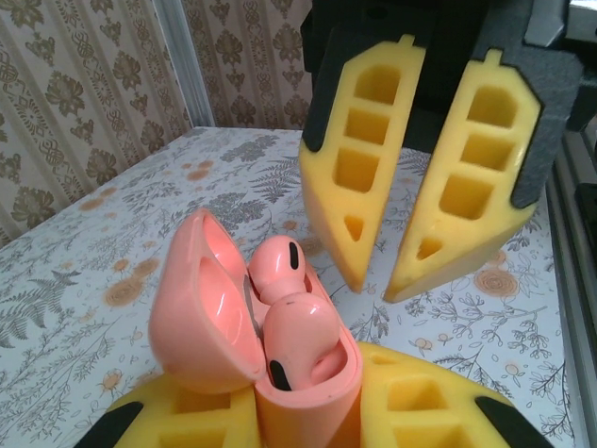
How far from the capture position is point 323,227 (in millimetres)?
100

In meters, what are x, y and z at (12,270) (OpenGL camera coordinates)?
(-0.384, -0.062, -0.492)

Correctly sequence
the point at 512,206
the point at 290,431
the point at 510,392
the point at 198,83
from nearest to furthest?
the point at 290,431 → the point at 512,206 → the point at 510,392 → the point at 198,83

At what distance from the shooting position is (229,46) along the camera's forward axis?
0.778 meters

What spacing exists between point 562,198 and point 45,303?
0.637 m

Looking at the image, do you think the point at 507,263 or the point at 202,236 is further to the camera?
the point at 507,263

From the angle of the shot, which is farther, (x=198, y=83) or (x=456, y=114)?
(x=198, y=83)

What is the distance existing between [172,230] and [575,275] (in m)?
0.479

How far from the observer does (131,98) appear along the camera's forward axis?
0.734 meters

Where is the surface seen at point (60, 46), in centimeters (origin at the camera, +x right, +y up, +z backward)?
(-38.9, 29.0, -60.0)

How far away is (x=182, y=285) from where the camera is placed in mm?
61

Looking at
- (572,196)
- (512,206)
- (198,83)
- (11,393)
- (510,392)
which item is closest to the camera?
(512,206)

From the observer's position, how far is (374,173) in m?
0.098

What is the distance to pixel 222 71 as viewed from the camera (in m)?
0.822

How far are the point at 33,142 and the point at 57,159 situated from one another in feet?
0.142

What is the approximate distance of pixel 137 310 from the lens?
15.57 inches

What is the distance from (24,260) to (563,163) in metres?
0.768

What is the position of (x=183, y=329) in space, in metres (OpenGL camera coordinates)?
(-0.017, -0.016, -0.056)

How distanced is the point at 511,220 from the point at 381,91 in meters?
0.048

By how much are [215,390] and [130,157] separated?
78.0cm

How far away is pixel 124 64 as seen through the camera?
71.1 cm

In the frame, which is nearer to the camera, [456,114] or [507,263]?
[456,114]

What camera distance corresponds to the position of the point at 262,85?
0.800 m
